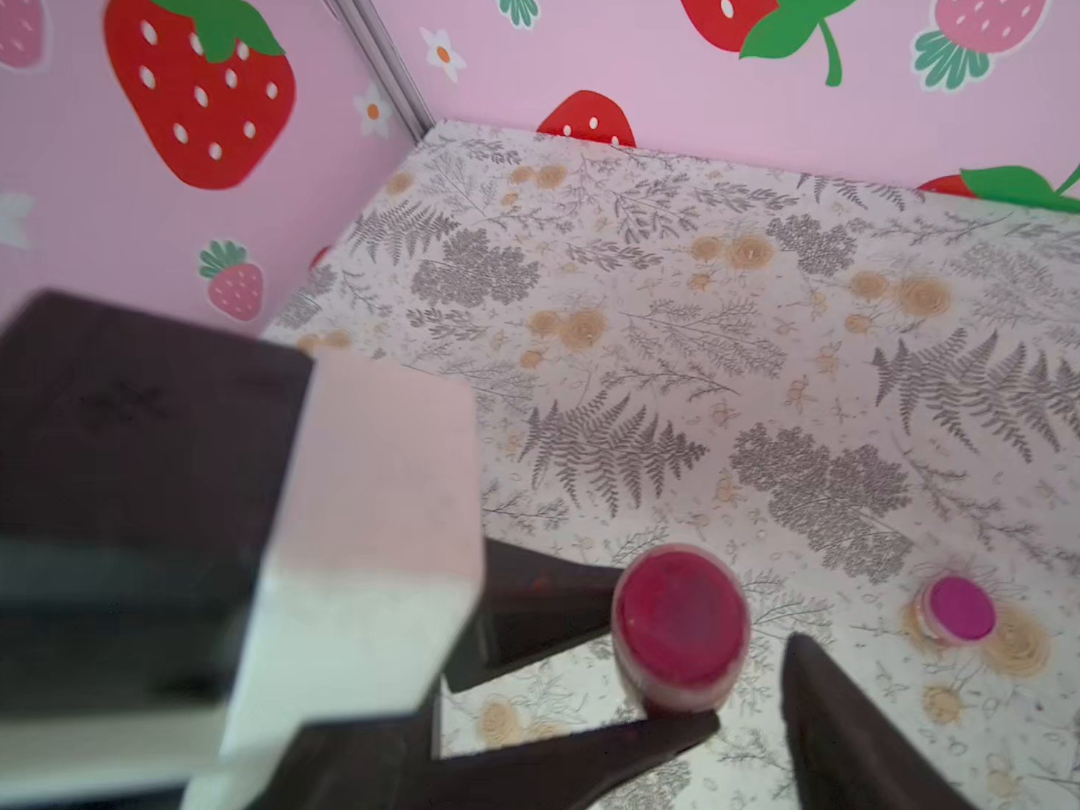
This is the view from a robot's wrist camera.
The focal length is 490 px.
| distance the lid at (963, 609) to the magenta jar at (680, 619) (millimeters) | 262 |
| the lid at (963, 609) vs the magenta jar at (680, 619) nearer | magenta jar |
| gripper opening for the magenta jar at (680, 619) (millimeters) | 31 |
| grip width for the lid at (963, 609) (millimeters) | 31 |
